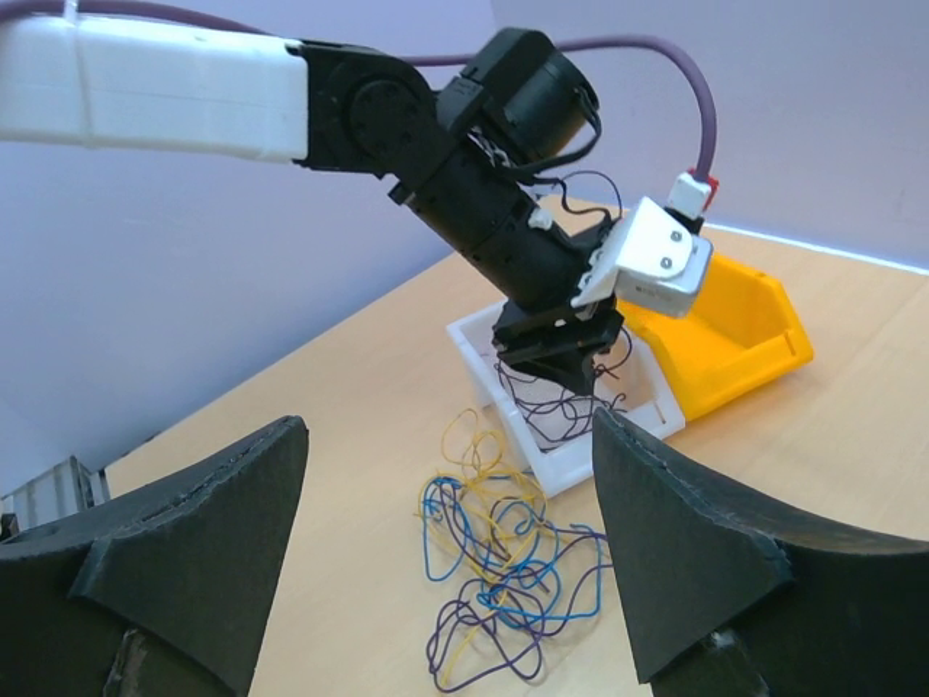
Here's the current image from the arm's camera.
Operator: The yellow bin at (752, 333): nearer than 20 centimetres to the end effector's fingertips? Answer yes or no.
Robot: No
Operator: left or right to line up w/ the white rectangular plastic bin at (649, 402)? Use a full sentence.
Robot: With respect to the fingers, the white rectangular plastic bin at (649, 402) is located on the right.
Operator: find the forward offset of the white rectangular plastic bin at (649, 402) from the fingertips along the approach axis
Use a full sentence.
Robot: Moving straight along its axis, the tool tip reaches the level of the white rectangular plastic bin at (649, 402) after 17 centimetres.
